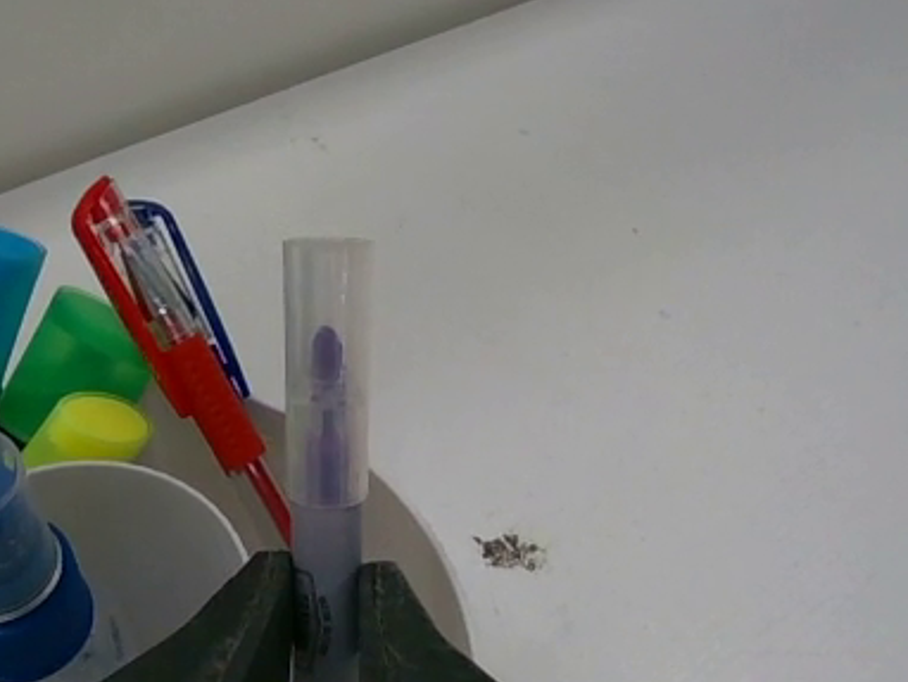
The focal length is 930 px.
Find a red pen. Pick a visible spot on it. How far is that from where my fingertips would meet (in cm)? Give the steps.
Where the fingertips would meet: at (321, 576), depth ≈ 14.9 cm
Red pen: at (136, 272), depth ≈ 19.0 cm
Forward = object depth − fingertip depth = 19.0 − 14.9 = 4.1 cm
Right of the fingertips ≈ -3.9 cm
Down from the fingertips ≈ -5.8 cm
Straight-line distance = √(forward² + right² + down²) = √(4.1² + (-3.9)² + (-5.8)²) = 8.1 cm
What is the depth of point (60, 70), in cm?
38.1
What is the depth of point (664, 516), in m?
0.319
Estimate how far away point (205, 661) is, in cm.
9.8
